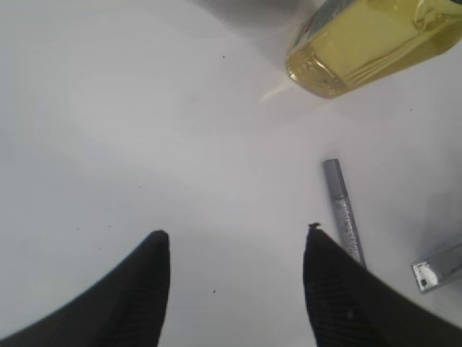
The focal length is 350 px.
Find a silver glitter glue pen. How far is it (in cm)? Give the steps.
Position in the image: (343, 210)
Endpoints: (333, 217), (352, 212)
Apparent span = sqrt((352 - 333)**2 + (217 - 212)**2) = 20 px
Physical span ~ 1.6 cm
Distance from the camera = focal length * physical span / apparent span = 350 * 1.6 / 20 = 28.0 cm
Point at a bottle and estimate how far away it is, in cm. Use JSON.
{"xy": [361, 43], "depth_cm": 21.8}
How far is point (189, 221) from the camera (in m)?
0.27
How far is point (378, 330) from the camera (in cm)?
6.6
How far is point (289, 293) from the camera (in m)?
0.29
